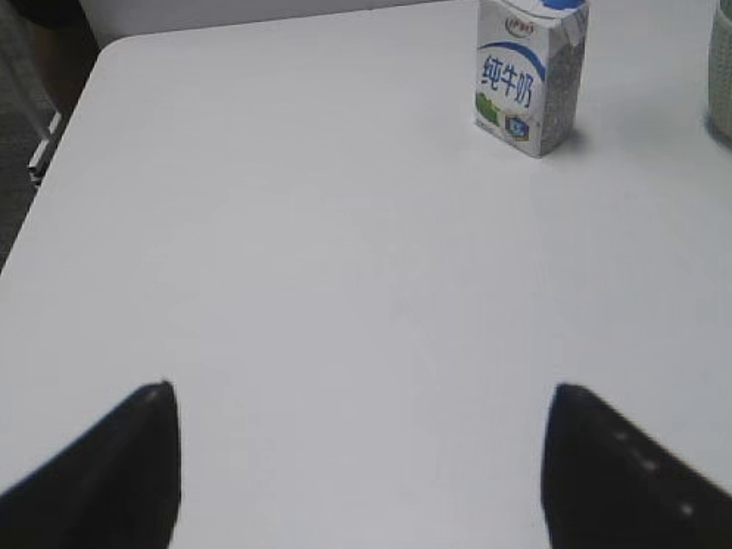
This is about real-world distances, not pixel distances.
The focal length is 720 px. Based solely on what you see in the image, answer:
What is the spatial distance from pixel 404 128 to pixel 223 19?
0.243m

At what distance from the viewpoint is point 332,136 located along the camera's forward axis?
1.776ft

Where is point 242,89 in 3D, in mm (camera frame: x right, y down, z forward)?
(-102, -152, 586)

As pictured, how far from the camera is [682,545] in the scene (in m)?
0.077

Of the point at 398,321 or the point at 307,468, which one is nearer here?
the point at 307,468

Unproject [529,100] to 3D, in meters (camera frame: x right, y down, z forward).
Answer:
(0.109, -0.116, 0.485)

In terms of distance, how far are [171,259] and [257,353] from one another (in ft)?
0.325

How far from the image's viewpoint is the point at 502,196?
19.26 inches

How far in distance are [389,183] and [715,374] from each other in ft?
0.760

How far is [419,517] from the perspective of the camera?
13.95 inches

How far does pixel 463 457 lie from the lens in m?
0.372

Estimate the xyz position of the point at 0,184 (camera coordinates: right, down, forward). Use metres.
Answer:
(-0.817, -0.201, 1.599)

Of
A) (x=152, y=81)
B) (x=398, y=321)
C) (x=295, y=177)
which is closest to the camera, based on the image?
(x=398, y=321)

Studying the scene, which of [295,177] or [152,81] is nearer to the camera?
[295,177]

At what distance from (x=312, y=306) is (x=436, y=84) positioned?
23.6 cm

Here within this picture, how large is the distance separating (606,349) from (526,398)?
5.5 centimetres

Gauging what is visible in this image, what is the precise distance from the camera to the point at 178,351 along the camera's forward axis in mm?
423

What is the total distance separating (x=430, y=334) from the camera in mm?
421

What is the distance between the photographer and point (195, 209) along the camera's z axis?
49.9 cm

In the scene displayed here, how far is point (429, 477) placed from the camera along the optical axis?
1.201 feet

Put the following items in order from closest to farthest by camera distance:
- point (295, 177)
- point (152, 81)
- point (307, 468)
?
point (307, 468), point (295, 177), point (152, 81)

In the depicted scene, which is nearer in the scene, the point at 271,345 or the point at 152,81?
the point at 271,345

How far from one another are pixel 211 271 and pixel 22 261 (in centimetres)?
13.1
